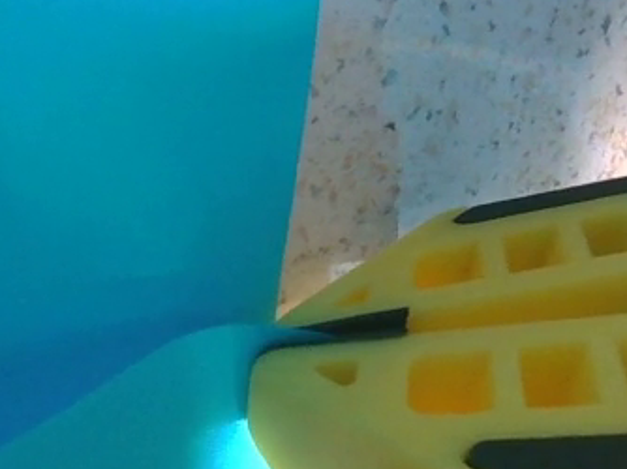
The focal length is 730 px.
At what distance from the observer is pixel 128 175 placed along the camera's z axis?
9.1cm

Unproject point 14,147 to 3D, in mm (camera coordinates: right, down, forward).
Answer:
(-33, -10, 80)

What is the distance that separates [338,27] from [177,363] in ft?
0.174

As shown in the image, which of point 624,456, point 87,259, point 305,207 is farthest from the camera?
point 305,207

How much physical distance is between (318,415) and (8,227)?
0.042 metres

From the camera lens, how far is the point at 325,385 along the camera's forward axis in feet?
0.294

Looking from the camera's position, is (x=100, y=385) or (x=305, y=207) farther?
(x=305, y=207)

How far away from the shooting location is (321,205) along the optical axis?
11.9 cm

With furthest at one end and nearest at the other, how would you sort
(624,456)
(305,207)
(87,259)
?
(305,207) → (87,259) → (624,456)

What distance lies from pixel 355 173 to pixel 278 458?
0.158ft

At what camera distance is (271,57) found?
10.1cm

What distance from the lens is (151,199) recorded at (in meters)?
0.094

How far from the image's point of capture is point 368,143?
12.2 cm

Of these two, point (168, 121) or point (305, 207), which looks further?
point (305, 207)

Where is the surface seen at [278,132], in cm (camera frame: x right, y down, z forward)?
(-0.5, -1.4, 10.6)

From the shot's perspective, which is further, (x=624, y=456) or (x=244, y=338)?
(x=244, y=338)

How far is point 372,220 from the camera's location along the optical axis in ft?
0.424

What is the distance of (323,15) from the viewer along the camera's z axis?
10.5 centimetres

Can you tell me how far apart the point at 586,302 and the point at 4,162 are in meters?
0.073

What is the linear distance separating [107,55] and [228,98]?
0.019 m

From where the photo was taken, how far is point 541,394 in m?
0.088

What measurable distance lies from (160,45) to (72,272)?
0.029 metres

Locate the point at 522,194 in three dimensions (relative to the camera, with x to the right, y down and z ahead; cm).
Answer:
(4.5, -0.9, 16.3)
